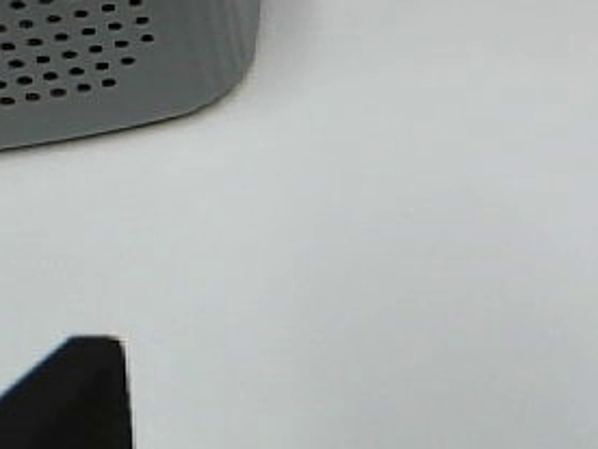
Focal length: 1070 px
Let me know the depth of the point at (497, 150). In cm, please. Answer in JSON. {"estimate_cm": 45.0}
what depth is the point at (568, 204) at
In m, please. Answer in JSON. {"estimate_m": 0.430}
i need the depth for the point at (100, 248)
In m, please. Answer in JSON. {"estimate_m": 0.447}
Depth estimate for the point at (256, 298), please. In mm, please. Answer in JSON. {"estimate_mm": 425}
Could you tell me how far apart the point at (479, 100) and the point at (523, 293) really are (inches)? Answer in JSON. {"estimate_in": 3.9}
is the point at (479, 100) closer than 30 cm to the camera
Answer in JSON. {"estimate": false}
